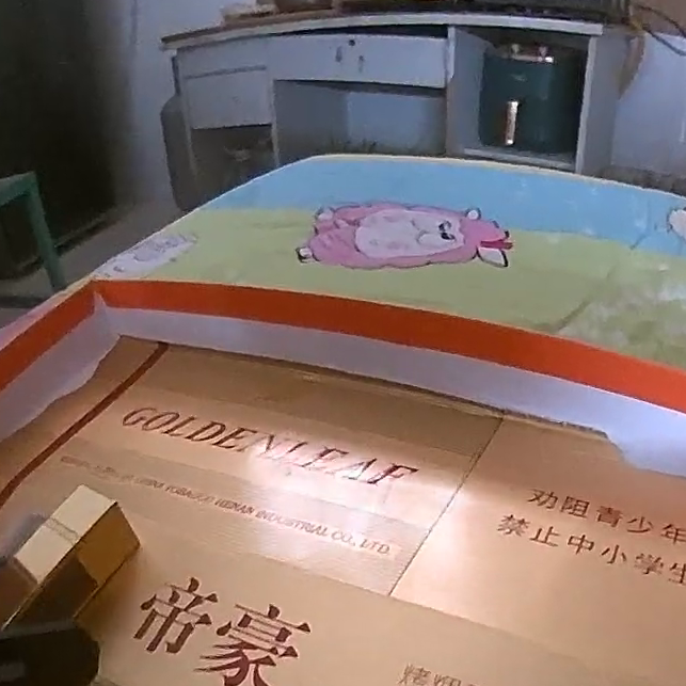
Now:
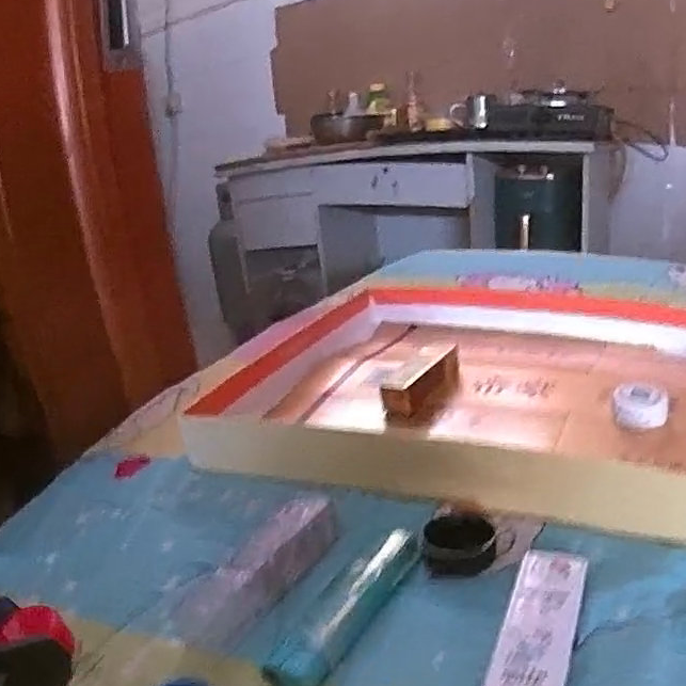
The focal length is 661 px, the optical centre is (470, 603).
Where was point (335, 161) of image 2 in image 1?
[293, 31]
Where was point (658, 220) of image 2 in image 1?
[675, 120]
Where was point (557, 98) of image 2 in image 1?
out of view
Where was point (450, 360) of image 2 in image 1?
[105, 529]
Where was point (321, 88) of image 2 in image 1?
out of view
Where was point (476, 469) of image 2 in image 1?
out of view
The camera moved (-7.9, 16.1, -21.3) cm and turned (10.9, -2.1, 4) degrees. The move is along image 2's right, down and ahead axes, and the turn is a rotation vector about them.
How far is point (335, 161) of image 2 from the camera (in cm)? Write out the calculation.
Match in image 1: (293, 31)
Lens distortion: too large to triangulate
Depth by eye ≈ 158.9 cm
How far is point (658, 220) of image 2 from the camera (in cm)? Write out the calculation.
Match in image 1: (675, 120)
Lens distortion: too large to triangulate
Depth by eye ≈ 182.3 cm
